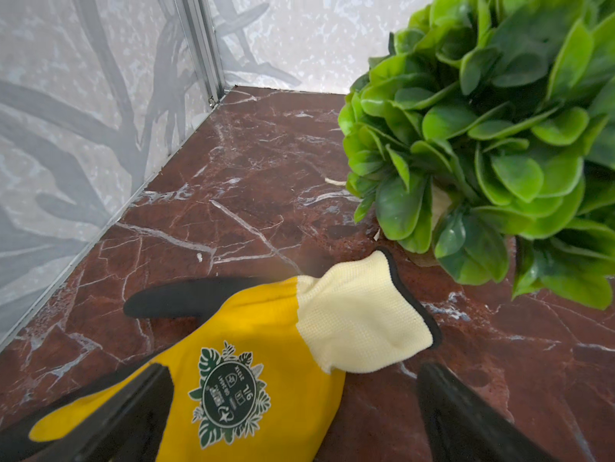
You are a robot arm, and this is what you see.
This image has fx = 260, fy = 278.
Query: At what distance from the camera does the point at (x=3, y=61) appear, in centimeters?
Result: Measured from the camera, the point at (x=3, y=61) is 19.1 cm away.
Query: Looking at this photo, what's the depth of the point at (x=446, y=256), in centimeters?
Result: The point at (x=446, y=256) sits 12.8 cm from the camera.
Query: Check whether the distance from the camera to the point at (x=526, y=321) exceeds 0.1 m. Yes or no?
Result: yes
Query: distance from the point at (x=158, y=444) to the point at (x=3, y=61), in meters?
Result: The direct distance between the point at (x=158, y=444) and the point at (x=3, y=61) works out to 0.291 m.
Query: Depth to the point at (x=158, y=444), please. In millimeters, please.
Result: The point at (x=158, y=444) has a depth from the camera of 86 mm.
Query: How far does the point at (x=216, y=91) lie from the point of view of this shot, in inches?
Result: Along the camera's viewing axis, the point at (x=216, y=91) is 16.4 in out.
